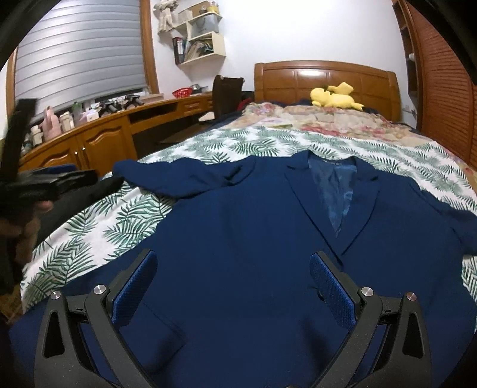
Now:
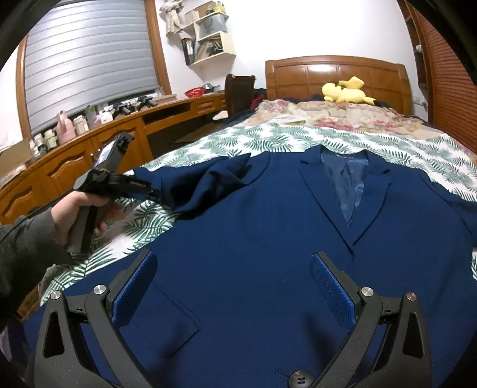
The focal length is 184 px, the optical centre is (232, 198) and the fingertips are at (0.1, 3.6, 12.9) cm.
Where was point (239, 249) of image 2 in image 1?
[225, 257]
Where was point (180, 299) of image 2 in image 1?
[164, 312]
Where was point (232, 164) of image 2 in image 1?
[217, 167]
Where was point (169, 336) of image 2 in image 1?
[154, 352]
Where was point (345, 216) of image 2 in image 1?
[333, 225]
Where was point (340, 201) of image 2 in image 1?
[328, 208]
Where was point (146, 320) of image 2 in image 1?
[130, 334]
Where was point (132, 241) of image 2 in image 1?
[112, 247]
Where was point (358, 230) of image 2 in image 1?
[347, 239]
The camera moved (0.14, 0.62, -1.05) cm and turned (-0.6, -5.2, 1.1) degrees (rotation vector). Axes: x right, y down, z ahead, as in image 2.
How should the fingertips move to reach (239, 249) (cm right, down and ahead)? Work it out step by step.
In image 1: (225, 257)
Lens distortion: small
Without the rotation = (225, 257) rotated by (0.6, 5.2, -1.1) degrees = (243, 255)
Disparity in y = 255 − 249 = 6 px, too small to triangulate
Estimated depth ≈ 20.2 cm
Right of the camera ≈ 0.7 cm
Down from the camera ≈ 5.8 cm
From the fingertips = (right, down, depth) − fingertips = (0.7, 5.8, 20.2) − (0.1, 3.6, 12.9) = (0.6, 2.2, 7.3) cm
Between the fingers? no
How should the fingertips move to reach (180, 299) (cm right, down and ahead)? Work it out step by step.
In image 1: (164, 312)
Lens distortion: too large to triangulate
Estimated depth ≈ 15.2 cm
Right of the camera ≈ -5.0 cm
Down from the camera ≈ 9.7 cm
From the fingertips = (right, down, depth) − fingertips = (-5.0, 9.7, 15.2) − (0.1, 3.6, 12.9) = (-5.1, 6.1, 2.3) cm
Between the fingers? no
